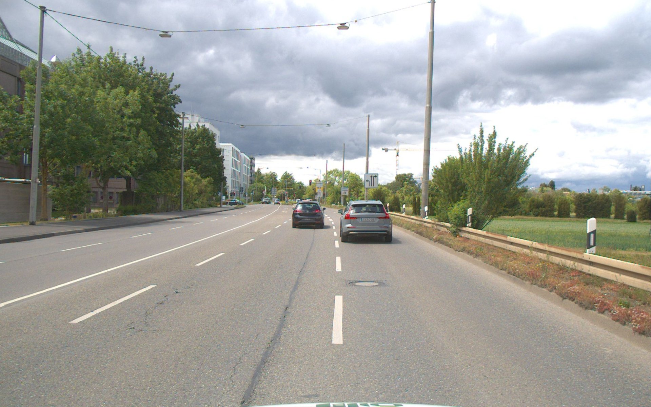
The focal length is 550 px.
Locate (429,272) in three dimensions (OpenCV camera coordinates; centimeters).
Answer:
(208, 145, 1150)

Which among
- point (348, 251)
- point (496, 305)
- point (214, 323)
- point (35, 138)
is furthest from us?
point (35, 138)

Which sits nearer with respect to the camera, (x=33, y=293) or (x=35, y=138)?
(x=33, y=293)

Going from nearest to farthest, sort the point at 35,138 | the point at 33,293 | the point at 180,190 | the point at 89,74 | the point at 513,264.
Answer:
the point at 33,293 < the point at 513,264 < the point at 35,138 < the point at 89,74 < the point at 180,190

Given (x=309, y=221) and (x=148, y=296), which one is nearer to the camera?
(x=148, y=296)

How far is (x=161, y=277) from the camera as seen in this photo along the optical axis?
10.5 m

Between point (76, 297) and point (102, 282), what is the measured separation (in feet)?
4.96

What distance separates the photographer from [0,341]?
5695mm

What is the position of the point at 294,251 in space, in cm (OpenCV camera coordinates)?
(-106, 144, 1606)

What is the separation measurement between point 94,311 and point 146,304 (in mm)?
806

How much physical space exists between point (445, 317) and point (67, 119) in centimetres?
2820

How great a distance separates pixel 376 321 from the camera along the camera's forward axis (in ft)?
22.7

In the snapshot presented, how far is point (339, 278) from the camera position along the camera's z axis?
1071cm

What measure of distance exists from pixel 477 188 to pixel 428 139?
29.5 feet

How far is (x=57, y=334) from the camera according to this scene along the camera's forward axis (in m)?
6.13

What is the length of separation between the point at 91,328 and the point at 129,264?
6.50m

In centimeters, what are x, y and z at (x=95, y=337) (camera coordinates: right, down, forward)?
(-258, 144, 601)

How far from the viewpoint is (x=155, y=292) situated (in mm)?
8876

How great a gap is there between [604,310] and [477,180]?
1036 centimetres

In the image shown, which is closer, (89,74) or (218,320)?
(218,320)

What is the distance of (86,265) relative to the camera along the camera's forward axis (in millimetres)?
12667

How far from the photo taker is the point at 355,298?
8466 mm

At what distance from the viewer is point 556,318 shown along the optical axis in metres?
7.17
